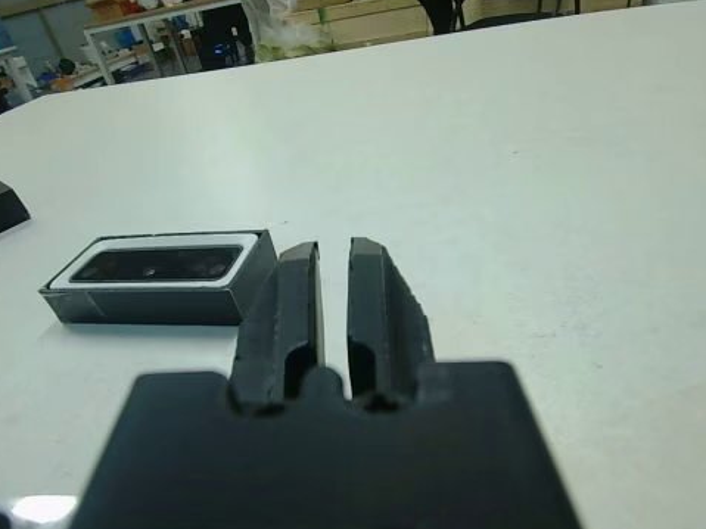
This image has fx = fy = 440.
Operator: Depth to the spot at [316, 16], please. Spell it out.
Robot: Two thousand five hundred fifty-two millimetres
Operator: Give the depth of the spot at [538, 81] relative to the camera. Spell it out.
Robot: Three hundred eighty-five millimetres
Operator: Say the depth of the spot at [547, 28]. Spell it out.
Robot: Five hundred twenty-eight millimetres
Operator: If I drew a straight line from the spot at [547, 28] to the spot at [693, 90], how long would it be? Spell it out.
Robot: Two hundred sixty-four millimetres
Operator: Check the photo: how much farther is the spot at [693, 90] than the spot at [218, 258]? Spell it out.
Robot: One hundred seventeen millimetres
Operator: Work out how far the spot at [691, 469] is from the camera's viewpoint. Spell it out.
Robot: One hundred eighteen millimetres
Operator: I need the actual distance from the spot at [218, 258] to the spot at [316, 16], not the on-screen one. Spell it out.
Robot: Two thousand seven hundred sixty-two millimetres
